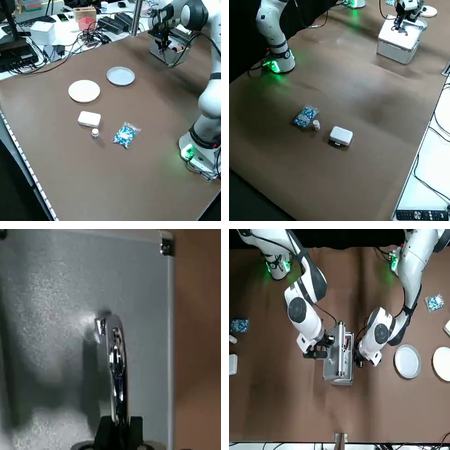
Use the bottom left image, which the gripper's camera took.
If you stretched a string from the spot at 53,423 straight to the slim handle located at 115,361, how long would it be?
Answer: 5.2 centimetres
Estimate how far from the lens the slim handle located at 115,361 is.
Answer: 13.9 centimetres
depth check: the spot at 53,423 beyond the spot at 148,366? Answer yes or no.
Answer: No
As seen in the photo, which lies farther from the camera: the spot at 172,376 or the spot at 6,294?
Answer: The spot at 172,376
